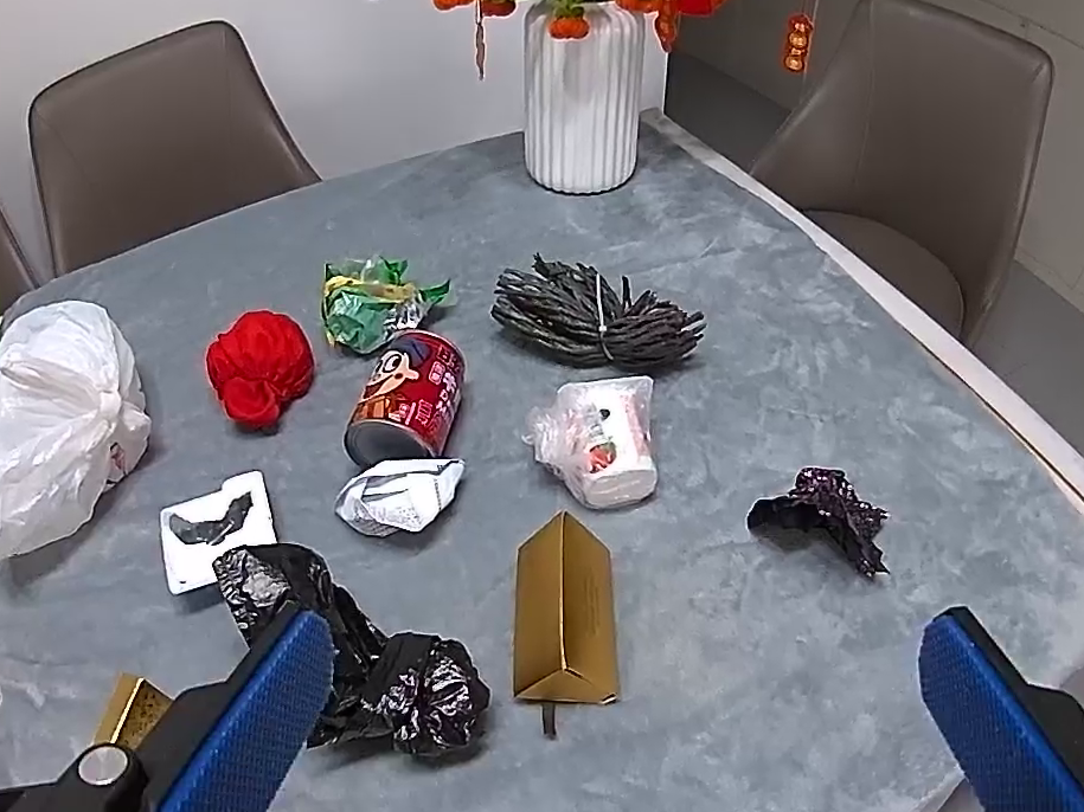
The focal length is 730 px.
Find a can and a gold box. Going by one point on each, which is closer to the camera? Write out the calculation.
Can: at (405, 412), depth ≈ 44.2 cm
Gold box: at (564, 567), depth ≈ 38.2 cm
Compare the depths: 38.2 < 44.2
Closer: gold box
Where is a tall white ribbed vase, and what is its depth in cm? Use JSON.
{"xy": [583, 85], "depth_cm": 63.6}
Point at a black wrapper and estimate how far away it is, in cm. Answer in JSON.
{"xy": [820, 502], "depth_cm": 44.1}
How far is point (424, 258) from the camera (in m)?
0.647
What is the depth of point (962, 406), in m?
0.543
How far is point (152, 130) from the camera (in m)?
0.912
